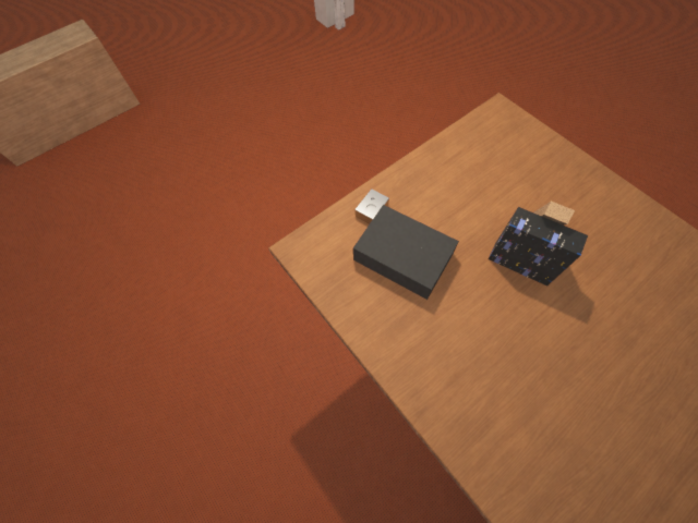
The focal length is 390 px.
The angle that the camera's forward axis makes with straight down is 26°.
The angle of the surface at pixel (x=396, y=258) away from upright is 90°.
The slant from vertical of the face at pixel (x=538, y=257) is 0°.
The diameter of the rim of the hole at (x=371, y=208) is 24 mm.
